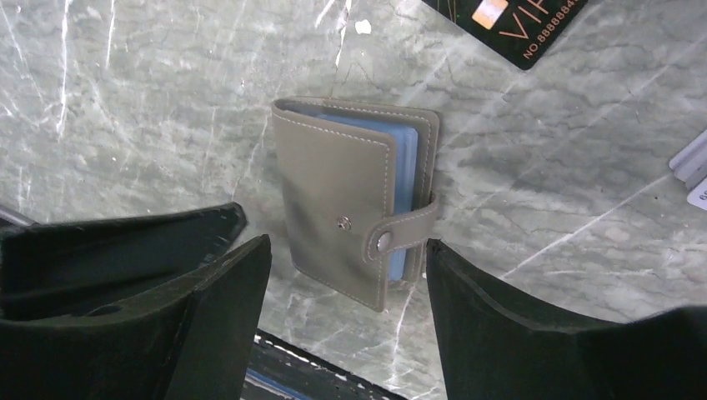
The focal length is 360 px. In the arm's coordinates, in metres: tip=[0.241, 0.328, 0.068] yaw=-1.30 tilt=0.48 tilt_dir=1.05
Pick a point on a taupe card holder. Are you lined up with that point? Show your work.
Taupe card holder: at (347, 232)
Where the gripper would land: (366, 213)
Offset right in the picture ≈ -0.011 m
Offset up in the picture ≈ -0.017 m
Picture right, in the arm's axes = (cos(yaw), sin(yaw)) = (cos(-1.30), sin(-1.30)) = (0.267, -0.964)
Picture up, in the arm's axes = (-sin(yaw), cos(yaw)) = (0.964, 0.267)
Move = offset right · picture right + offset up · picture up = -0.011 · (0.267, -0.964) + (-0.017) · (0.964, 0.267) = (-0.019, 0.006) m
New position = tip + move = (0.241, 0.328) + (-0.019, 0.006) = (0.222, 0.334) m
Length of the move = √((-0.019)² + 0.006²) = 0.01992 m
Lined up (within 0.02 m)? 0.01992 < 0.02, so yes
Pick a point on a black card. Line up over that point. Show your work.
Black card: at (516, 25)
Where the gripper would land: (366, 213)
Offset right in the picture ≈ 0.051 m
Offset up in the picture ≈ 0.078 m
Picture right, in the arm's axes = (cos(yaw), sin(yaw)) = (cos(-1.30), sin(-1.30)) = (0.267, -0.964)
Picture up, in the arm's axes = (-sin(yaw), cos(yaw)) = (0.964, 0.267)
Move = offset right · picture right + offset up · picture up = 0.051 · (0.267, -0.964) + 0.078 · (0.964, 0.267) = (0.089, -0.028) m
New position = tip + move = (0.241, 0.328) + (0.089, -0.028) = (0.330, 0.300) m
Length of the move = √(0.089² + (-0.028)²) = 0.093 m
Lined up already (within 0.02 m)? 0.093 ≥ 0.02, so no
